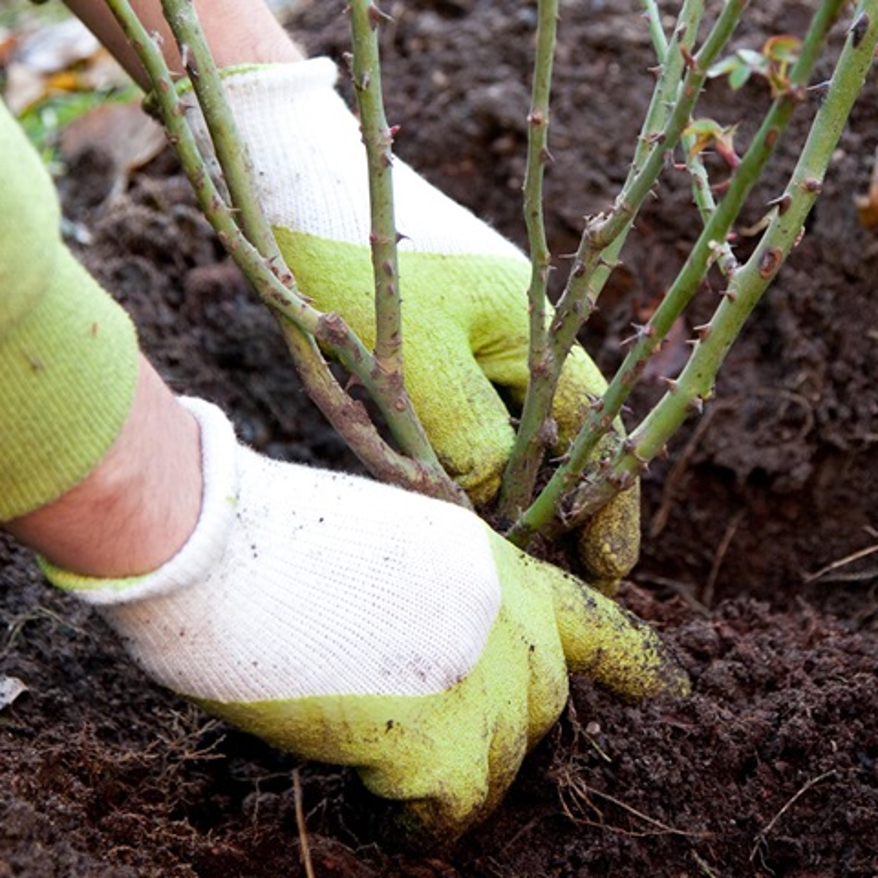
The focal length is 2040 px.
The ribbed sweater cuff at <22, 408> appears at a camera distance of 0.534 meters.
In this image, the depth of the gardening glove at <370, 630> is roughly 0.611 meters.
